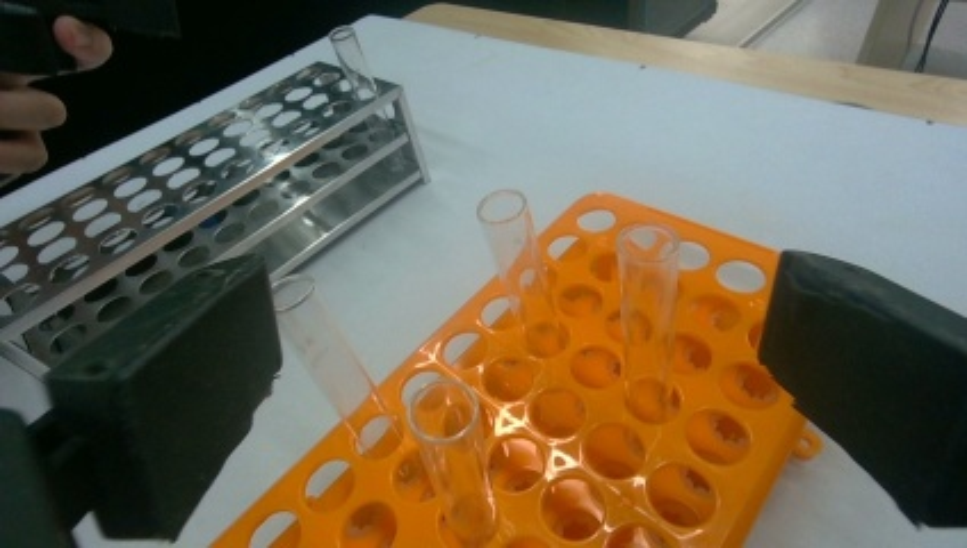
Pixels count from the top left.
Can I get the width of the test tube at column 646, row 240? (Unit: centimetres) Approximately 1.3 centimetres.
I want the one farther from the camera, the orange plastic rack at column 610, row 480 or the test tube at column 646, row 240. The orange plastic rack.
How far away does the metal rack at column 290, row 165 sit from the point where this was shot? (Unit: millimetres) Approximately 280 millimetres.
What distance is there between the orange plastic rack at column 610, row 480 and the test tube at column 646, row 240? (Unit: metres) Approximately 0.075 metres.
